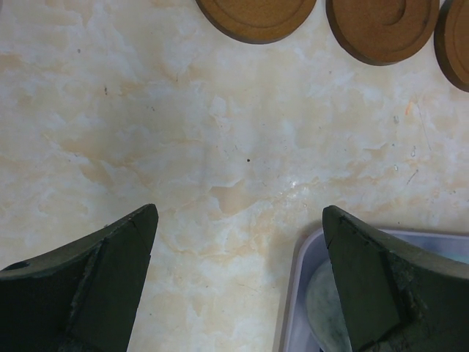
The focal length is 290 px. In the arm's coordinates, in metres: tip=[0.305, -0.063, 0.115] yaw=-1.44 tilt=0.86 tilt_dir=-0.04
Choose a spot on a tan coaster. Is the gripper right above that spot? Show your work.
Tan coaster: pixel (451, 32)
Going straight down, the gripper lands at: (219, 195)
Gap right in the image ≈ 0.221 m
Gap up in the image ≈ 0.152 m
Image right, in the arm's axes = (cos(yaw), sin(yaw)) = (cos(-1.44), sin(-1.44)) = (0.130, -0.991)
Image up, in the arm's axes = (-sin(yaw), cos(yaw)) = (0.991, 0.130)
Move = gap right × image right + gap up × image up = 0.221 × (0.130, -0.991) + 0.152 × (0.991, 0.130) = (0.179, -0.199) m
New position = tip + move = (0.305, -0.063) + (0.179, -0.199) = (0.484, -0.262) m
Distance to move = √(0.179² + (-0.199)²) = 0.268 m
Lined up (within 0.02 m)? 0.268 ≥ 0.02, so no
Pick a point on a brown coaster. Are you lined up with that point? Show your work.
Brown coaster: pixel (382, 32)
Going straight down, the gripper lands at: (219, 195)
Gap right in the image ≈ 0.148 m
Gap up in the image ≈ 0.147 m
Image right, in the arm's axes = (cos(yaw), sin(yaw)) = (cos(-1.44), sin(-1.44)) = (0.130, -0.991)
Image up, in the arm's axes = (-sin(yaw), cos(yaw)) = (0.991, 0.130)
Move = gap right × image right + gap up × image up = 0.148 × (0.130, -0.991) + 0.147 × (0.991, 0.130) = (0.165, -0.128) m
New position = tip + move = (0.305, -0.063) + (0.165, -0.128) = (0.470, -0.191) m
Distance to move = √(0.165² + (-0.128)²) = 0.209 m
Lined up (within 0.02 m)? 0.209 ≥ 0.02, so no
